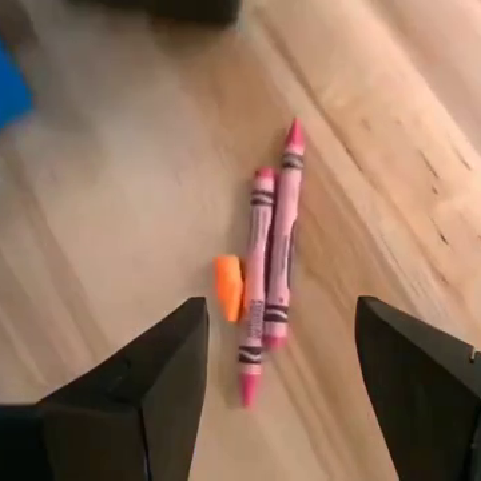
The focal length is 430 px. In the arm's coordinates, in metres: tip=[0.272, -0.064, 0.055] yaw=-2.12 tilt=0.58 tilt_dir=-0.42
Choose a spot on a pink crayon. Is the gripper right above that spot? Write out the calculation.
Pink crayon: pixel (275, 315)
Spot straight below the gripper: (287, 320)
Error right in the image: about -0.005 m
Error up in the image: about 0.002 m
Image right, in the arm's axes = (cos(yaw), sin(yaw)) = (cos(-2.12), sin(-2.12)) = (-0.522, -0.853)
Image up, in the arm's axes = (-sin(yaw), cos(yaw)) = (0.853, -0.522)
Move = error right * image right + error up * image up = -0.005 * (-0.522, -0.853) + 0.002 * (0.853, -0.522) = (0.004, 0.003) m
Target = tip + move = (0.272, -0.064) + (0.004, 0.003) = (0.276, -0.061) m
Length of the move = sqrt(0.004^2 + 0.003^2) = 0.005 m
Lined up (within 0.02 m)? 0.005 < 0.02, so yes
